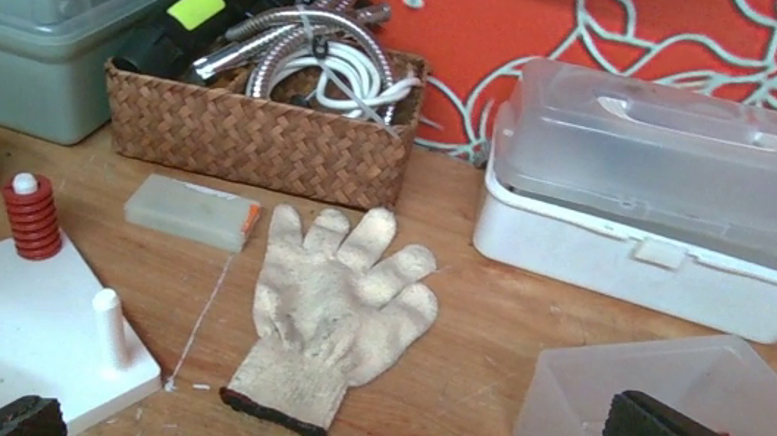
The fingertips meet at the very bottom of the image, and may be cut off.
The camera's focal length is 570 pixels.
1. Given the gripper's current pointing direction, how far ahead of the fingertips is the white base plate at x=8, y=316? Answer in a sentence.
The gripper's remaining advance to be level with the white base plate at x=8, y=316 is 8 in.
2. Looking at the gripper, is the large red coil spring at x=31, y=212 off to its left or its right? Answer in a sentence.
From the hand's current position, the large red coil spring at x=31, y=212 is to the left.
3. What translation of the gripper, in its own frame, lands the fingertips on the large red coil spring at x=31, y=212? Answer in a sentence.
The hand-frame displacement from the fingertips to the large red coil spring at x=31, y=212 is 8 in to the left, 3 in down and 10 in forward.
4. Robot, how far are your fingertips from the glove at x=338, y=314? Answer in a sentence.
From the end effector fingertips to the glove at x=338, y=314 it is 11 in.
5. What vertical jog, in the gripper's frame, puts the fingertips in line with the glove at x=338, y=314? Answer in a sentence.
The up/down move of the end effector in its own frame that lines it up with the glove at x=338, y=314 is 6 in down.
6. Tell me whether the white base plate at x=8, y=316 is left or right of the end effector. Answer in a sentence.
From the hand's current position, the white base plate at x=8, y=316 is to the left.
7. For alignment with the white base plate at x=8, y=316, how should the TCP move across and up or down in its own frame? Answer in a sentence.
The alignment correction needed for the white base plate at x=8, y=316 in the tool frame is 8 in to the left and 5 in down.
